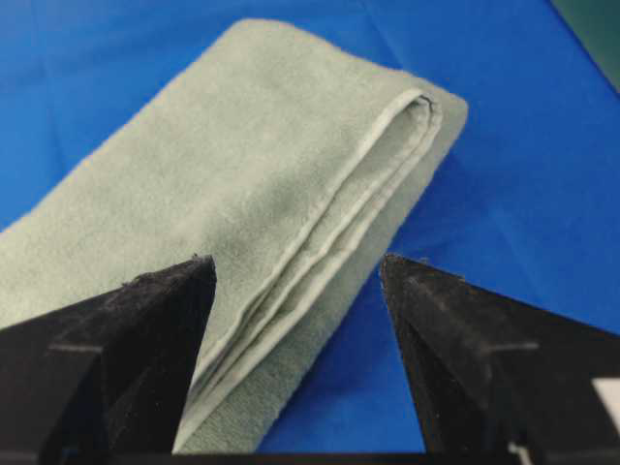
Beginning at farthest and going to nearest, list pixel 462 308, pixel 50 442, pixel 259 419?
pixel 259 419
pixel 462 308
pixel 50 442

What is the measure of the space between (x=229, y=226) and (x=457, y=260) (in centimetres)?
15.7

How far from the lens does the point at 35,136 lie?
487 millimetres

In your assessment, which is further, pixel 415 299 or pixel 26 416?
pixel 415 299

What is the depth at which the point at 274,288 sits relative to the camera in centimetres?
36.2

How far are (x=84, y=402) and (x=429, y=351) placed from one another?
0.072 metres

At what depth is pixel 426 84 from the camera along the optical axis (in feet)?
1.366

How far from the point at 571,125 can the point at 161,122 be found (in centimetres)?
30.8

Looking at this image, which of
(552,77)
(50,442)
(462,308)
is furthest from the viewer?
(552,77)

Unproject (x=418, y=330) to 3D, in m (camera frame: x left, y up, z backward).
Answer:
(-0.023, -0.018, -0.130)

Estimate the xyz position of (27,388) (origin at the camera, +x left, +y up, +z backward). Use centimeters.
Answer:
(3.5, -1.8, -7.8)

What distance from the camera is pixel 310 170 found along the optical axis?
38.8cm

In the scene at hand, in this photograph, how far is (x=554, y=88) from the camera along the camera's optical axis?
0.509 m

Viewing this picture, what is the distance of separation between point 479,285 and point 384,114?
12.7 cm

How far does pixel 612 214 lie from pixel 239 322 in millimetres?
274

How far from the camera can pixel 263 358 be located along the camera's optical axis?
1.129ft

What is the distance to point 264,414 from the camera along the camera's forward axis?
34.8cm

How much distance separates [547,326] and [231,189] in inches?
11.98

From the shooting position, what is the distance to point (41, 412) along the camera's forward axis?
0.077 metres

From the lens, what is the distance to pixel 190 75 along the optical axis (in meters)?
0.457

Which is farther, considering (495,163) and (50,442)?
(495,163)

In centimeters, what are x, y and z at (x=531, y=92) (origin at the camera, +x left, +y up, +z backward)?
(-18.2, 12.1, -50.8)

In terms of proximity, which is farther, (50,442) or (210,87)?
(210,87)
